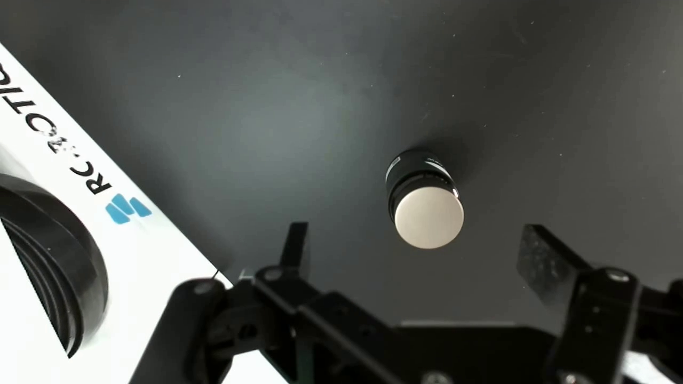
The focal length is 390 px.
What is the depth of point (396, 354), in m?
0.08
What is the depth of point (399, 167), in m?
0.37
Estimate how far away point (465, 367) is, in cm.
8.2
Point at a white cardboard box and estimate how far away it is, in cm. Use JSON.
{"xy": [154, 246], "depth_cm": 43.2}
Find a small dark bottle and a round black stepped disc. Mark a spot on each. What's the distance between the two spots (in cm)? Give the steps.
Small dark bottle: pixel (425, 201), depth ≈ 30.8 cm
Round black stepped disc: pixel (80, 272), depth ≈ 34.4 cm
Offset in the image plane ≈ 30.2 cm
Depth offset = 34.4 − 30.8 = 3.6 cm
Straight-line distance = √(offset in the image plane² + depth offset²) = √(30.2² + 3.6²) = 30.4 cm
